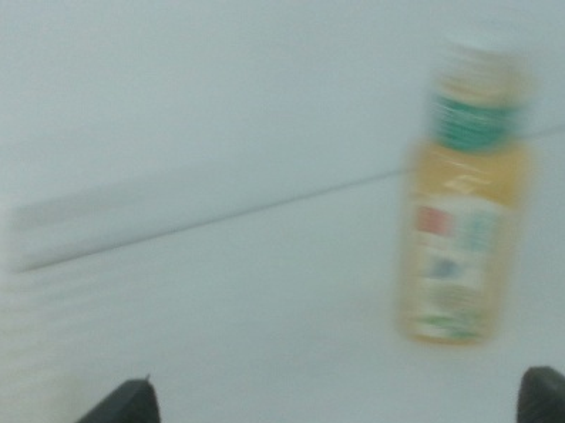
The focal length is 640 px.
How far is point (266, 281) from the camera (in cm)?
48.2
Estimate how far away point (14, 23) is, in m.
0.385
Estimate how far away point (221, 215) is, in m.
0.533
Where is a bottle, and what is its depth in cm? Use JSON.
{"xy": [468, 171], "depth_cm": 31.7}
